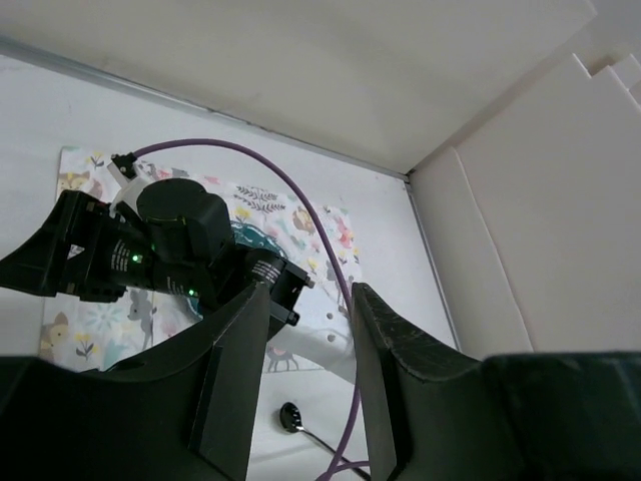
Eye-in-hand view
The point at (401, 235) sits 39.0 in from the camera.
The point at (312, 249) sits 30.8 in from the camera.
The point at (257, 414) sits 22.6 in from the camera.
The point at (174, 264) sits 14.1 in from the camera.
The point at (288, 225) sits 30.3 in from the camera.
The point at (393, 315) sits 4.1 in from the camera.
